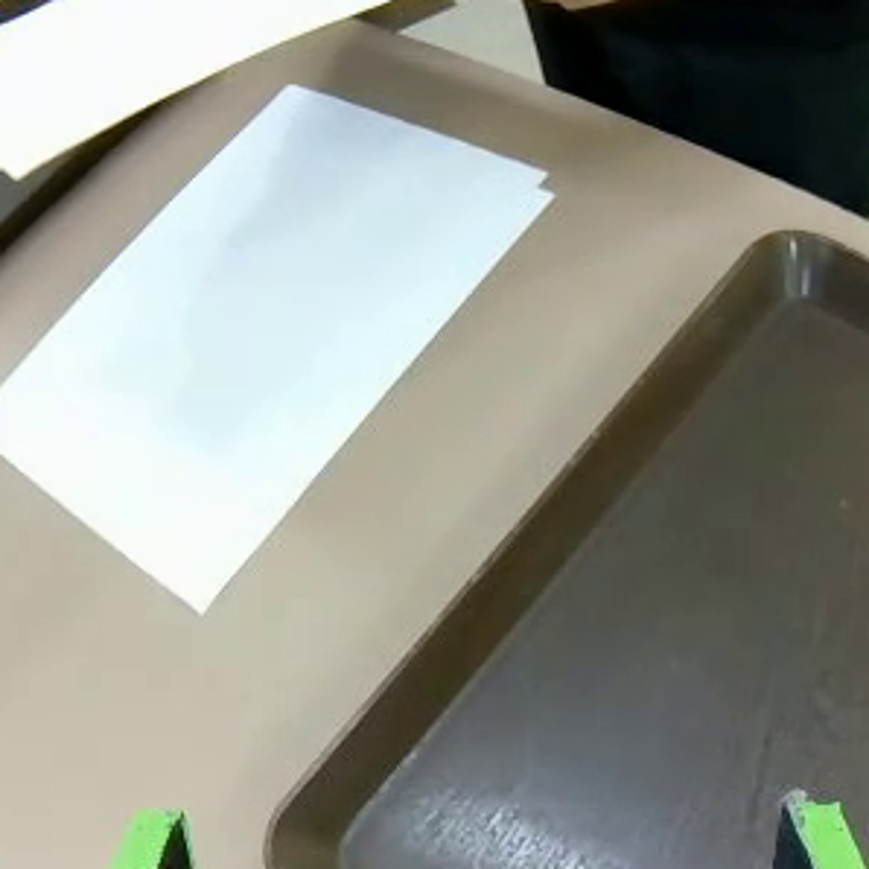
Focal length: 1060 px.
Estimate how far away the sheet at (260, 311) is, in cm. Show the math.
Actual size: about 31.3 cm
Opposite edges: (84, 521), (415, 128)
Size in pixels = sqrt((415 - 84)^2 + (521 - 128)^2) = 514 px
Distance = focal length * actual size / size in pixels = 1060 * 31.3 / 514 = 64.5 cm
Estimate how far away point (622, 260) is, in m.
0.535
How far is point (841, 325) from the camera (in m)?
0.474
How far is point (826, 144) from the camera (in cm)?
67.9
